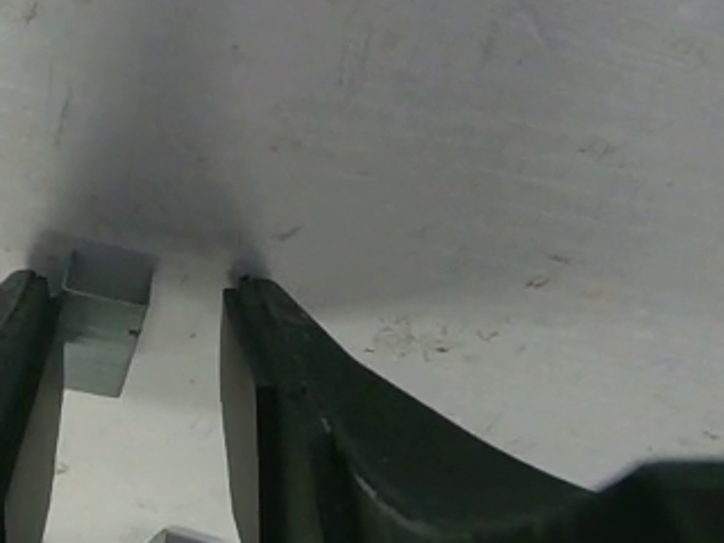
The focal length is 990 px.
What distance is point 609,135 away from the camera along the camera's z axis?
13.0 cm

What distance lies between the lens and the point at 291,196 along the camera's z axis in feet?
0.444

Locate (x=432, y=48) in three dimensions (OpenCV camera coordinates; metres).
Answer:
(0.008, -0.026, 0.118)

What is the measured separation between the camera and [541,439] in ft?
0.592

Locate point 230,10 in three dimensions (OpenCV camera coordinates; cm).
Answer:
(-1.5, -3.0, 11.2)

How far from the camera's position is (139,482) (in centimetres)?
18.9

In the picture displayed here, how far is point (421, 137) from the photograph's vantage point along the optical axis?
12.9 centimetres

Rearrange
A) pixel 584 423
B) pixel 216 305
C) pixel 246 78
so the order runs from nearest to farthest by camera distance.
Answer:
pixel 246 78 → pixel 216 305 → pixel 584 423

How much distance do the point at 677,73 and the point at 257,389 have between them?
63 millimetres

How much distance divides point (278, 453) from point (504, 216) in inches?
2.32

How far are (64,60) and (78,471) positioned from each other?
0.097 m

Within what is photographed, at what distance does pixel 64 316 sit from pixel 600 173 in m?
0.079

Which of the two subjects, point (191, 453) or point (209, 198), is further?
point (191, 453)

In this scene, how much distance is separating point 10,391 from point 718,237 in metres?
0.097

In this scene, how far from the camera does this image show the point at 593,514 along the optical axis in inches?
1.53

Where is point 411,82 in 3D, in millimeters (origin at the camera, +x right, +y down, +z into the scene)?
(6, -23, 122)

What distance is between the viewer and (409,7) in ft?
0.374

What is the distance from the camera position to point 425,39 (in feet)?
0.385

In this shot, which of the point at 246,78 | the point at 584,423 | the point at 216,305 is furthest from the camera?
the point at 584,423

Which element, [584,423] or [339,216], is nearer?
[339,216]

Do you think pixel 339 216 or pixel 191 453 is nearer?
pixel 339 216

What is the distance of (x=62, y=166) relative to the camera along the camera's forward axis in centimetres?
12.9
